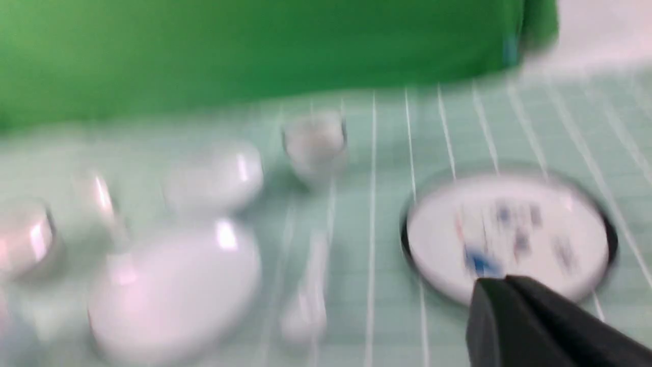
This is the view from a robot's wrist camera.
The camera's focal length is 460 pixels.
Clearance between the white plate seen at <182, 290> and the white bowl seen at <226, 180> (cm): 2.3
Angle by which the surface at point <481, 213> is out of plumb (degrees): 90
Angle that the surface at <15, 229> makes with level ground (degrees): 6
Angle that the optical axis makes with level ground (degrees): 43
